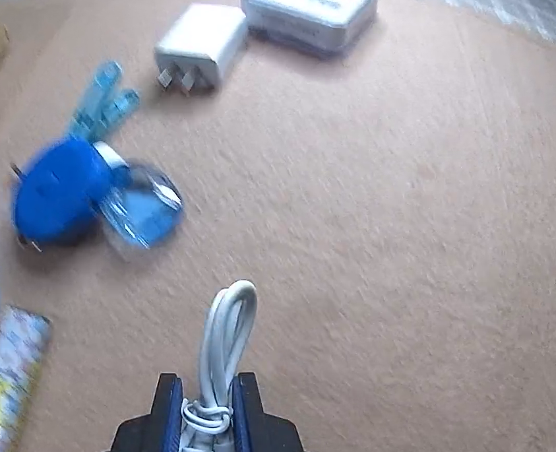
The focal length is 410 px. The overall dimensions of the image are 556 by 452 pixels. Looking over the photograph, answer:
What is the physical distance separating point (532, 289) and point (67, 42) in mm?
309

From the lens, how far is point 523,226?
173mm

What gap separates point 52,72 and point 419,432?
27.9cm

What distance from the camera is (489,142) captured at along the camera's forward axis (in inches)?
7.69

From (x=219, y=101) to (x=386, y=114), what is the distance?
0.279 feet

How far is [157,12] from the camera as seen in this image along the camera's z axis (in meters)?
0.244

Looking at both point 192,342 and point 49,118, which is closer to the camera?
point 192,342

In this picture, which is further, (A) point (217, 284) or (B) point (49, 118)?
(B) point (49, 118)

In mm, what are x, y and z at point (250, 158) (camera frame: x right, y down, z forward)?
(-12, -31, 185)

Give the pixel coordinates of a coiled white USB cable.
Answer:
[221, 351]

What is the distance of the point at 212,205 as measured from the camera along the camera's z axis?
174 mm

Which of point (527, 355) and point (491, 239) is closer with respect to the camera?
point (527, 355)

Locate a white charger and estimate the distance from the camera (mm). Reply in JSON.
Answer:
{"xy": [201, 44], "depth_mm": 191}

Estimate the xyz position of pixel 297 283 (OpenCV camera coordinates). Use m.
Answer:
(0.008, 0.022, 0.158)

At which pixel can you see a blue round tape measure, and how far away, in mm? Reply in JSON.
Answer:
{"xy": [59, 199], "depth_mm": 150}

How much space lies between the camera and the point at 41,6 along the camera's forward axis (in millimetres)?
266

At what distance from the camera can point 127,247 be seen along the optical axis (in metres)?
0.164

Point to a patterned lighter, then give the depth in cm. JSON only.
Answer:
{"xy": [6, 390], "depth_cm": 12.4}

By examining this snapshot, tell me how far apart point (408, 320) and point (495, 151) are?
109mm

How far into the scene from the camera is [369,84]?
210 mm

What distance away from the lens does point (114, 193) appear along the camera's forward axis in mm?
163
